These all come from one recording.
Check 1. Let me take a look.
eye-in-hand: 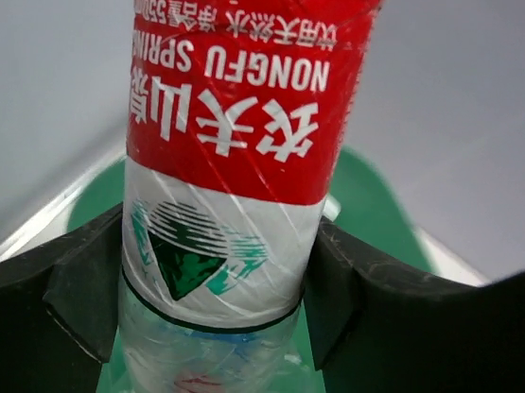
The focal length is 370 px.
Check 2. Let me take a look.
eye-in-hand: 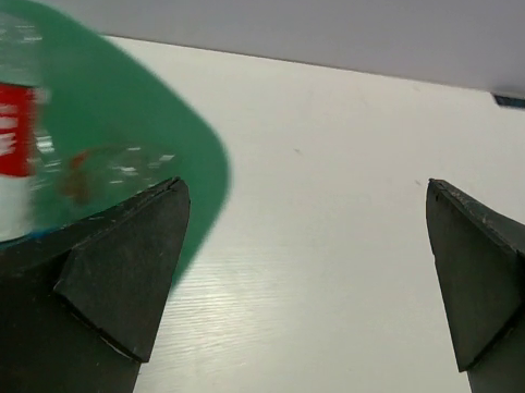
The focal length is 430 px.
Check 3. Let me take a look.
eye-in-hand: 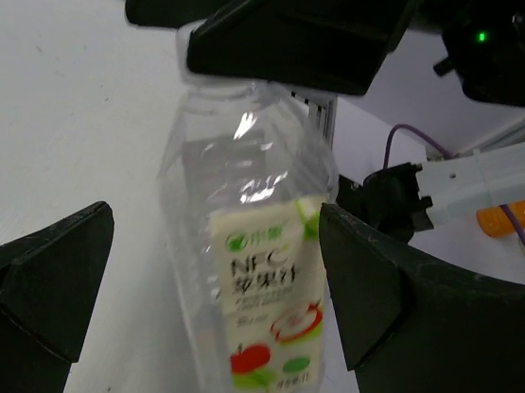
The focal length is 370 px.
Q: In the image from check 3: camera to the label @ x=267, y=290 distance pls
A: 185 mm
